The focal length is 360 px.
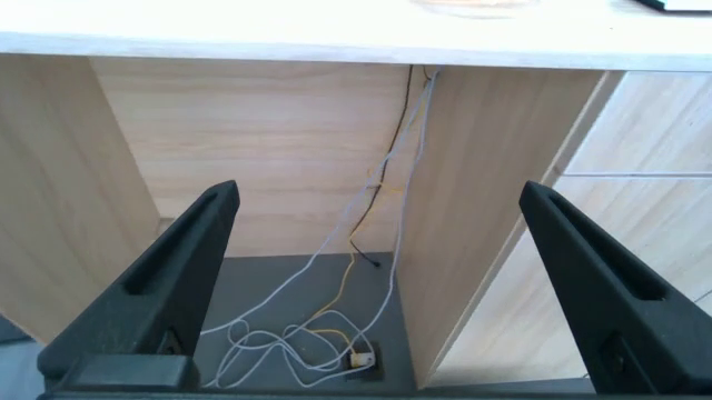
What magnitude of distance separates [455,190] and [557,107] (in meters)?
0.30

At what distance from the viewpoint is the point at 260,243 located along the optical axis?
3.897ft

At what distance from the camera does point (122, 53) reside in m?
0.32

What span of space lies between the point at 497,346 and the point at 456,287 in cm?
17.2

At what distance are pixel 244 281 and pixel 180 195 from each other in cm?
32.5

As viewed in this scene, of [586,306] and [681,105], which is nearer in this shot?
[586,306]

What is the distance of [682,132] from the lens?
421 millimetres

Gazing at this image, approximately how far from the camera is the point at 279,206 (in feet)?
3.50

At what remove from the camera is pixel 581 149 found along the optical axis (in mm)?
420

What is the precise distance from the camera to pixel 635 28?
358mm

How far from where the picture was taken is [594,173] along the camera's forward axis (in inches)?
18.12

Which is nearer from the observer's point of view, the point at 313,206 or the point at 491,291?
the point at 491,291

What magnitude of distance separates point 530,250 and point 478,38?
0.33 m

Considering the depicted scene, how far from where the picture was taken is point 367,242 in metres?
1.21

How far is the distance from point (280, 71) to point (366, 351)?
772mm

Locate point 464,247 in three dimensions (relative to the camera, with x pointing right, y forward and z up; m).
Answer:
(0.204, 0.678, -0.069)

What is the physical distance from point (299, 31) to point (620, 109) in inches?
13.29

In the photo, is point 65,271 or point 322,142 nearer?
point 65,271

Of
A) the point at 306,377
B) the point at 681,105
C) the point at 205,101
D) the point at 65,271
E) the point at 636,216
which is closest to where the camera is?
the point at 681,105

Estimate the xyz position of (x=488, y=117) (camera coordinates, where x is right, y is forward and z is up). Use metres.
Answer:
(0.213, 0.577, 0.146)

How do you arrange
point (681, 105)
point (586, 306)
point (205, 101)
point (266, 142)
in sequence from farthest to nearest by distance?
point (266, 142) > point (205, 101) > point (681, 105) > point (586, 306)

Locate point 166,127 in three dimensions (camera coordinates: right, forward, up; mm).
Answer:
(-432, 848, 191)

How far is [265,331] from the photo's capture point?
1.06m
